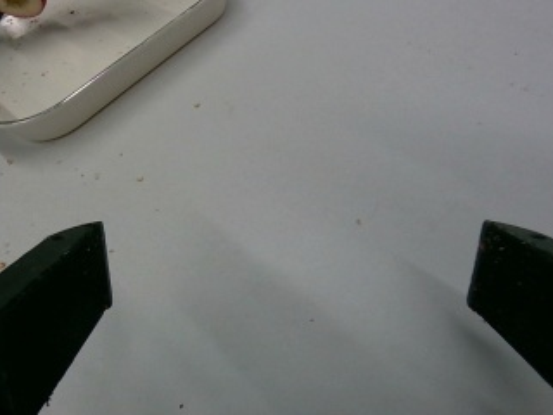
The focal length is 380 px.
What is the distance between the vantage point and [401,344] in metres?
0.10

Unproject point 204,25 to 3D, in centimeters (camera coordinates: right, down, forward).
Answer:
(-3.8, -9.5, 19.3)

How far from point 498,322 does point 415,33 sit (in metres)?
0.14

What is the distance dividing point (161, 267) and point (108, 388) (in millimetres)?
39

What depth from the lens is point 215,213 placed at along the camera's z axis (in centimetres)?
13.5

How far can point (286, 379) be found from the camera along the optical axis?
0.337ft

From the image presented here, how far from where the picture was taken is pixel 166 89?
6.96 inches

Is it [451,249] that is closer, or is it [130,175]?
[451,249]

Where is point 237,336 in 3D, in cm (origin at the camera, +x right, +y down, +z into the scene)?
(-1.2, 3.8, 11.0)

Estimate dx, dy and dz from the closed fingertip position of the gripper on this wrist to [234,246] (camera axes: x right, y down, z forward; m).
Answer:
(-0.016, 0.005, 0.014)

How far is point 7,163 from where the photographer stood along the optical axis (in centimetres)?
16.3

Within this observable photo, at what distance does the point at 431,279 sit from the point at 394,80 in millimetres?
89

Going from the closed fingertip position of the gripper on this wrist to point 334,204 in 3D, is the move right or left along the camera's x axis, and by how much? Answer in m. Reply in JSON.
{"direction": "right", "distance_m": 0.018}

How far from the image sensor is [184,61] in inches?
7.35

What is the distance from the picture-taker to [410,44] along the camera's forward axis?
0.17 metres

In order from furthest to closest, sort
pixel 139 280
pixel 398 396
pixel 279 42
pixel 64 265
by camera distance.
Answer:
pixel 279 42 → pixel 139 280 → pixel 398 396 → pixel 64 265

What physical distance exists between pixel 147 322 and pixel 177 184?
0.177 feet

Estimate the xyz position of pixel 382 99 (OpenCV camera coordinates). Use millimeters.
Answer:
(43, -44, 156)

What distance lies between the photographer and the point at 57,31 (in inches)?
8.39

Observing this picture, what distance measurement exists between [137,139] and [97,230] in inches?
3.43

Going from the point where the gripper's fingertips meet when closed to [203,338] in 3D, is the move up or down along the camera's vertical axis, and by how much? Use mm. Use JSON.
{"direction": "down", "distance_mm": 31}

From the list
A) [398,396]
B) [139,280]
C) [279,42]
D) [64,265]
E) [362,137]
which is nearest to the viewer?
[64,265]

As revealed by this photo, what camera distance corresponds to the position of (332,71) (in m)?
0.17

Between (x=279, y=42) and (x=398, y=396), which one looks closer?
(x=398, y=396)

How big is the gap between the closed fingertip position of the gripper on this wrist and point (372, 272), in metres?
0.03

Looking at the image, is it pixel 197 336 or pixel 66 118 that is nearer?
pixel 197 336
